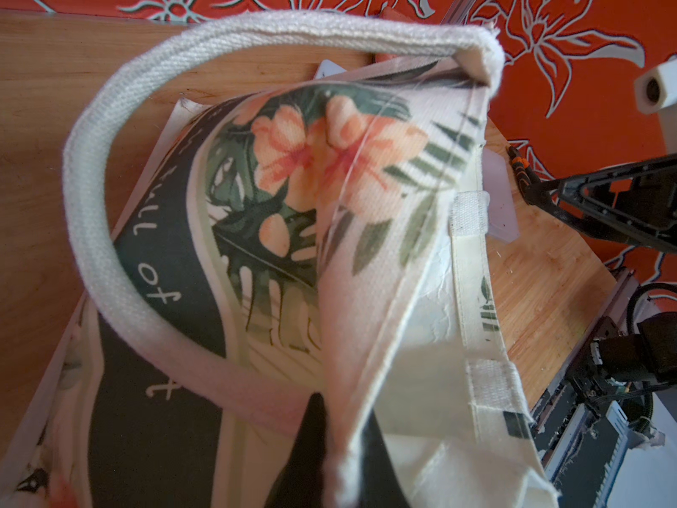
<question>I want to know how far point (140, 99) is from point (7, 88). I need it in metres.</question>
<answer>roughly 0.338 m</answer>
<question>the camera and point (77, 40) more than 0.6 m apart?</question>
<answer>no</answer>
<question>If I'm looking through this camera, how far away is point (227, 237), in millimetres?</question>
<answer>roughly 144 mm</answer>
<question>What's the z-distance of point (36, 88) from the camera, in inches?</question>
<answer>roughly 12.1 in</answer>
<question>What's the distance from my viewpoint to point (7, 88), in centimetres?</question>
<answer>roughly 29.5 cm</answer>
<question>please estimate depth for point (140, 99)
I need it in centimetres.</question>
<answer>roughly 12.1 cm</answer>
